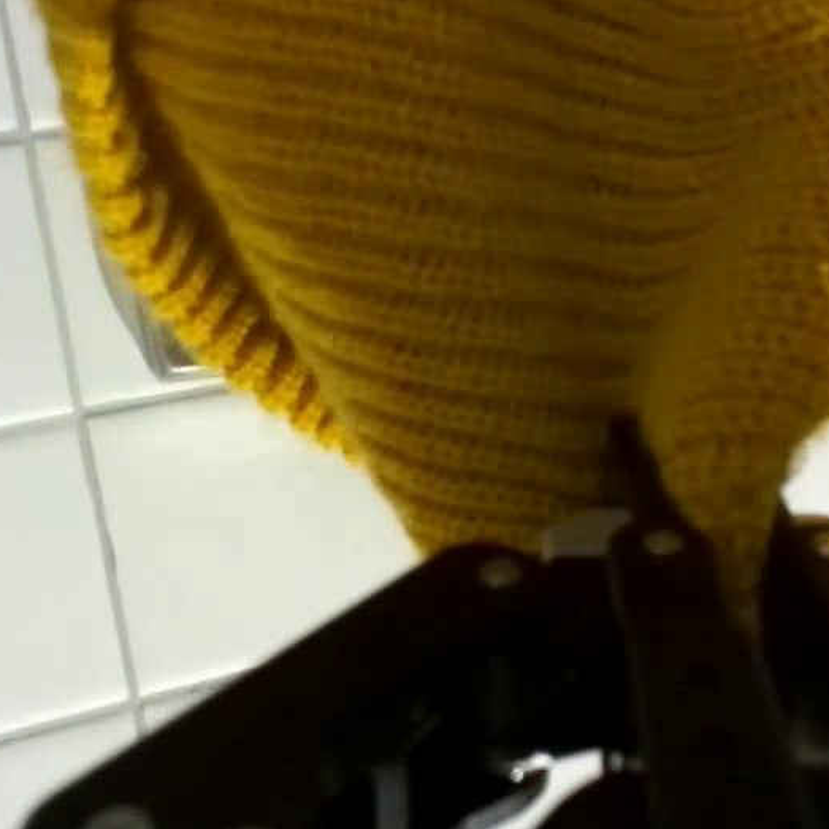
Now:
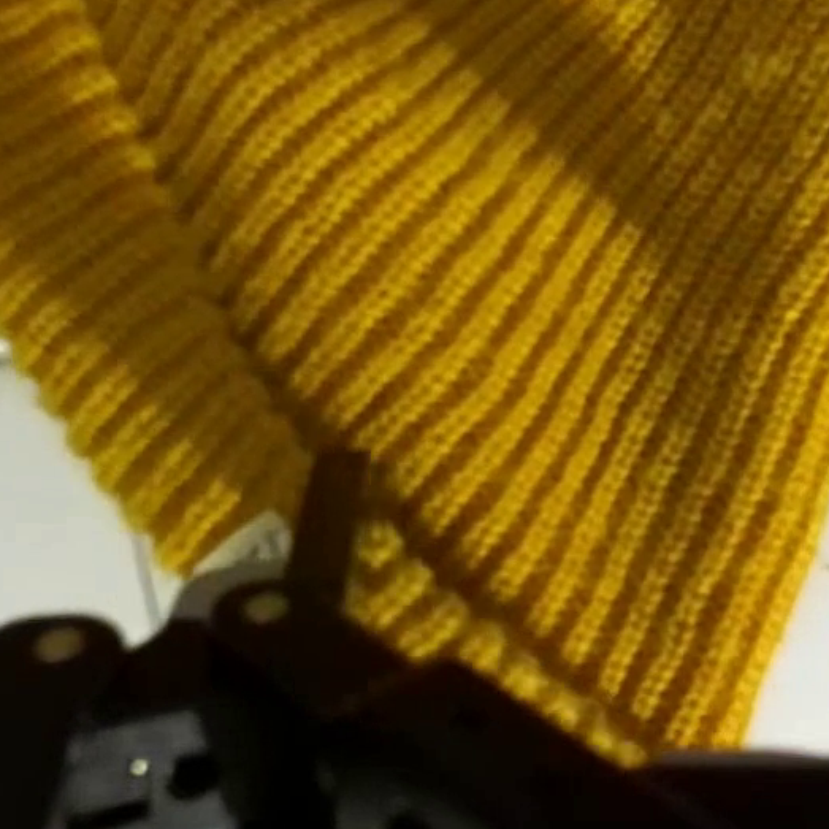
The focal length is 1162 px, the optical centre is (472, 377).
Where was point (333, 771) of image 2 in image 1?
on the gripper
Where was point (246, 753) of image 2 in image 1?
on the gripper
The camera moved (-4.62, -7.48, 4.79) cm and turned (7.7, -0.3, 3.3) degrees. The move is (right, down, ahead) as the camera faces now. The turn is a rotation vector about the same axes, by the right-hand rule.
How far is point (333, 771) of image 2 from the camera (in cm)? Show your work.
Same point in image 1: it moves with the camera, so can't triangulate
Depth ≈ 9.6 cm
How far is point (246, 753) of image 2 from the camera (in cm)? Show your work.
Same point in image 1: it moves with the camera, so can't triangulate
Depth ≈ 11.4 cm
